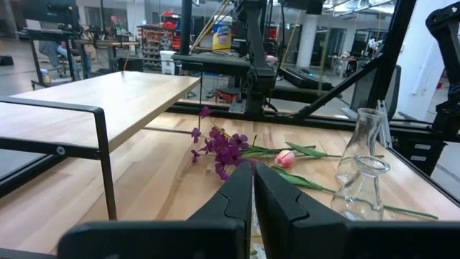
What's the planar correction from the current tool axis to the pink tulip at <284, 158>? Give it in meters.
Go 0.097 meters to the right and 0.160 meters down.
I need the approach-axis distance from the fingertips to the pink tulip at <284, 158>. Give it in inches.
Looks like 13.2 inches.
